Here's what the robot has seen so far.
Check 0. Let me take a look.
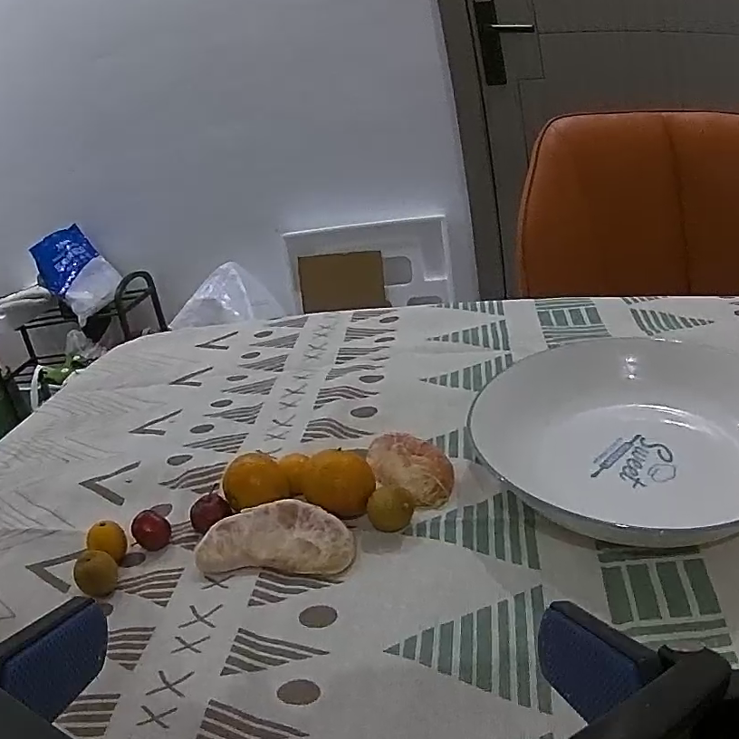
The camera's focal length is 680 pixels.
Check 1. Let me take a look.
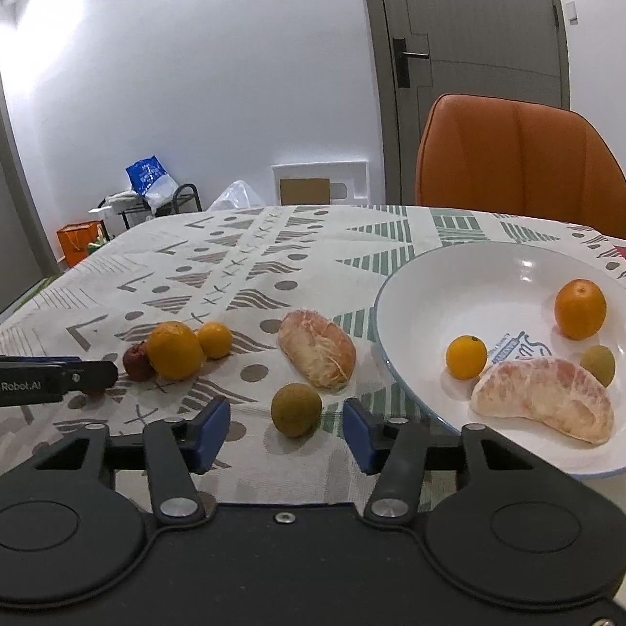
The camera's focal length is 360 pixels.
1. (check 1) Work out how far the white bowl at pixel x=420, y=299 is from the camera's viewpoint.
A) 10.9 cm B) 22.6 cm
B) 22.6 cm
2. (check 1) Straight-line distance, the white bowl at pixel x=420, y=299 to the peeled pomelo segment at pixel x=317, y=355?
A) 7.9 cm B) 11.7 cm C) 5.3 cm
A) 7.9 cm
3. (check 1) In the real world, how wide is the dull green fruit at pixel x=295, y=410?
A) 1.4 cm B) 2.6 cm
B) 2.6 cm
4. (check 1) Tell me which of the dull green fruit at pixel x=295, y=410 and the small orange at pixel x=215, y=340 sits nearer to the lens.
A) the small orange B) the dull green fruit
B) the dull green fruit
